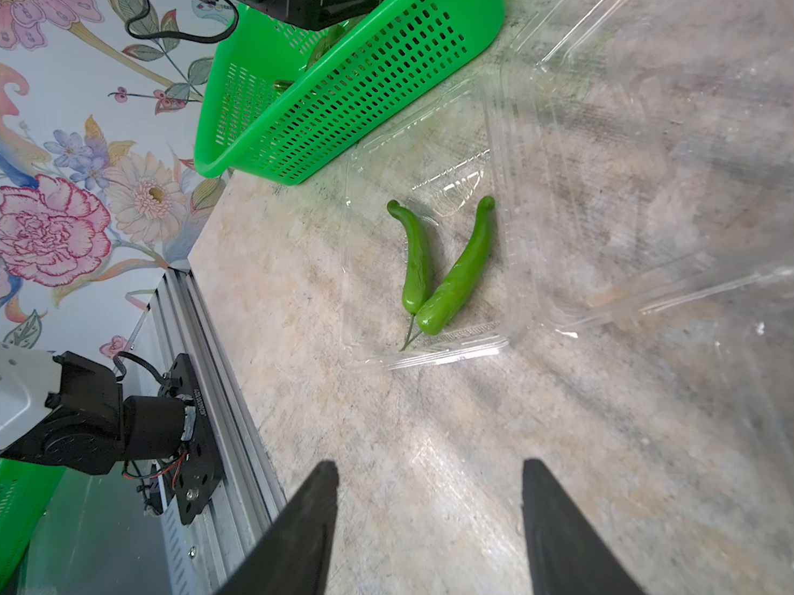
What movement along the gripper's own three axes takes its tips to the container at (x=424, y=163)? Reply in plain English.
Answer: Go 0.2 inches left, 1.2 inches up and 10.8 inches forward.
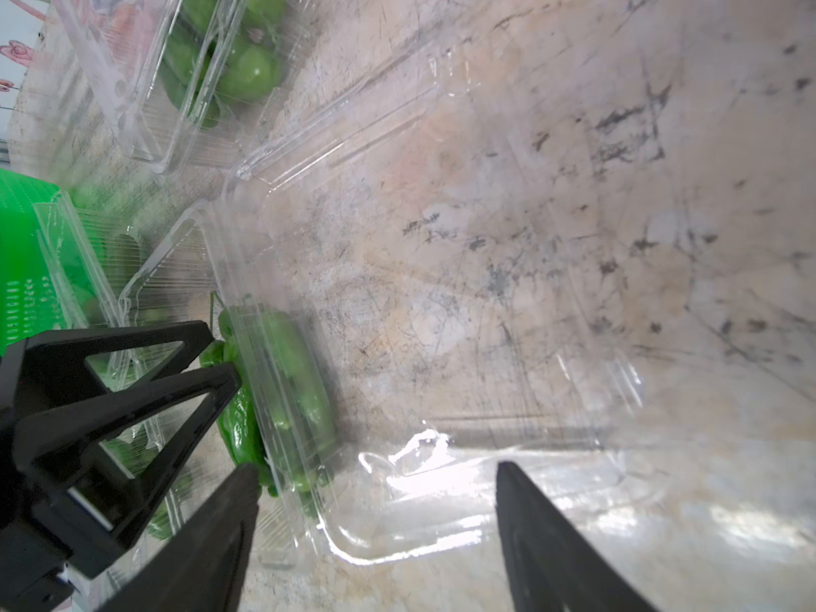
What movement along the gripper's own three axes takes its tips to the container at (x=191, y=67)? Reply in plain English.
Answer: Go 4.2 inches left, 4.3 inches up and 6.6 inches forward.
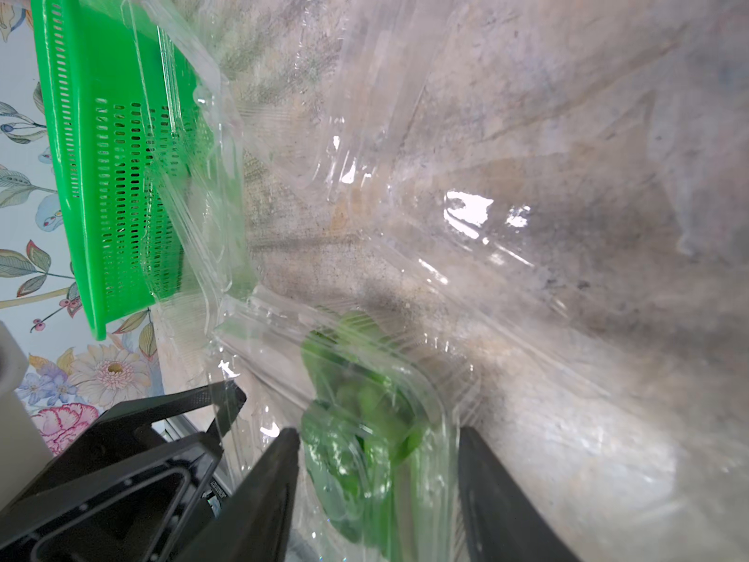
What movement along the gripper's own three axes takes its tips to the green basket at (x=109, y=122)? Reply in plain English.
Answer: Go 9.2 inches left, 2.9 inches up and 9.2 inches forward.
